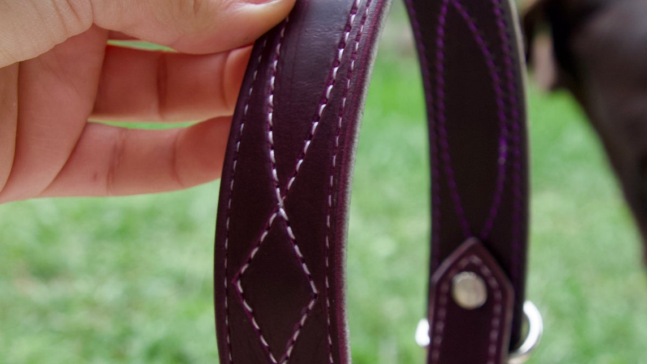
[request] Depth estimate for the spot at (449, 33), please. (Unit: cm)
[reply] Maybe 31.6 centimeters.
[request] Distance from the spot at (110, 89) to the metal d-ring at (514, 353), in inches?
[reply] Approximately 5.0 inches.
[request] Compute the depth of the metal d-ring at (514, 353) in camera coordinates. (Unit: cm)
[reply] Close to 33.1 centimeters.
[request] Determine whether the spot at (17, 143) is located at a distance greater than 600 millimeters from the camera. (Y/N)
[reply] N
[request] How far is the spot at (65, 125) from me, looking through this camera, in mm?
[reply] It's 319 millimeters away.
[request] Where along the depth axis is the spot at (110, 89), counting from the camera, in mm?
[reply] Estimated at 332 millimeters.
